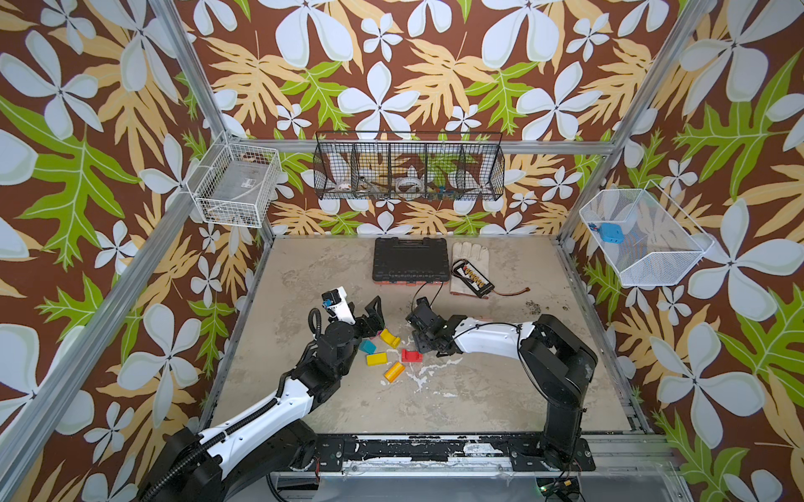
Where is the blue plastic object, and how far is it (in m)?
(610, 232), 0.875 m
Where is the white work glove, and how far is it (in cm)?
(478, 256), 114.9 cm
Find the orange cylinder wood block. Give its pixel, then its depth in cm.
(393, 373), 87.6 cm
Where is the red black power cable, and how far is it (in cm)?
(527, 288), 106.8 cm
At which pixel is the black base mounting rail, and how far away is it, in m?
(328, 453), 0.750 m
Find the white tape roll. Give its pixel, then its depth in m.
(403, 184), 0.999 m
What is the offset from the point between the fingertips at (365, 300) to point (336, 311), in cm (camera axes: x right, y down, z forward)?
-5.3, 1.3, -11.0
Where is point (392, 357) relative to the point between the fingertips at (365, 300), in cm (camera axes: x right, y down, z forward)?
6.9, 18.2, 11.4
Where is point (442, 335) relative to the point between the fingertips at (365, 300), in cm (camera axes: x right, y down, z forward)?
18.4, 6.6, -11.6
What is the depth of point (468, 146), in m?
0.93
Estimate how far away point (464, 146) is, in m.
0.93
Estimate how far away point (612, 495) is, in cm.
71.6
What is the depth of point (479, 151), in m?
0.95
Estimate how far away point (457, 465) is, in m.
0.74
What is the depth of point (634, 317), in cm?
88.6
